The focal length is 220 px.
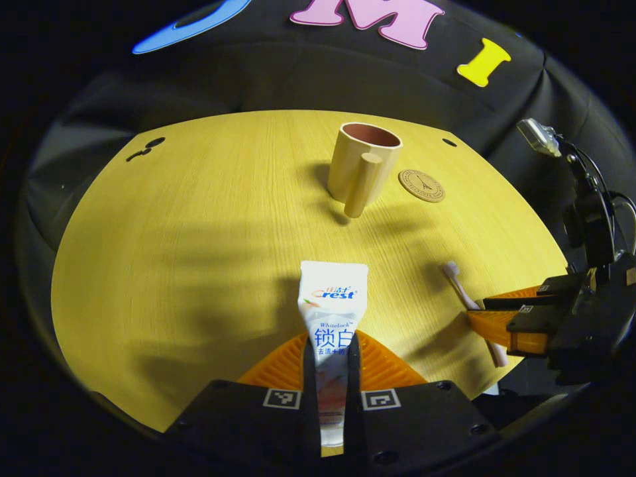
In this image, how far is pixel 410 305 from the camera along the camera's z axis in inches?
7.98

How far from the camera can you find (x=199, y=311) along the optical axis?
173mm

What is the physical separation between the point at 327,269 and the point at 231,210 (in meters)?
0.166

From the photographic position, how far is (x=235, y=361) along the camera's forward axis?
151 mm

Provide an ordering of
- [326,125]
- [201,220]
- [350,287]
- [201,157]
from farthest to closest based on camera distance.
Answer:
[326,125], [201,157], [201,220], [350,287]

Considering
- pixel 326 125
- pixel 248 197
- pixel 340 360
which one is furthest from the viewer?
pixel 326 125

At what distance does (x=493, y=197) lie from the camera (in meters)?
0.363

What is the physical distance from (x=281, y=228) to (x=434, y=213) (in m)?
0.231

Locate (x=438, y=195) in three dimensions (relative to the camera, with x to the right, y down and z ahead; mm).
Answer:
(208, -88, 320)

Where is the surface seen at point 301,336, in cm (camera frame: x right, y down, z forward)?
(-1.2, 7.6, 13.1)

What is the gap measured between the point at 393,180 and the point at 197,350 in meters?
0.374

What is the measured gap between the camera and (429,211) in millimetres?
293

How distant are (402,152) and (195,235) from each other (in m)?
0.415

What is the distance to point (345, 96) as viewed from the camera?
441mm

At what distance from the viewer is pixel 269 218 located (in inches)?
9.73

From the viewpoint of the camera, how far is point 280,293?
19.6 cm

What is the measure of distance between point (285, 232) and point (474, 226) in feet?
1.013

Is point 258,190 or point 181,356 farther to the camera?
point 258,190

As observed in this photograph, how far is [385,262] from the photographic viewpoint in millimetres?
231

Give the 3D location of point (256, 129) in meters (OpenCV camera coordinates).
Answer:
(-0.133, -0.260, 0.380)

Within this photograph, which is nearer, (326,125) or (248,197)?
(248,197)

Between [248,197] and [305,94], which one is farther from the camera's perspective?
[305,94]

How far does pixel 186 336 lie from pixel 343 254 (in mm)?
195
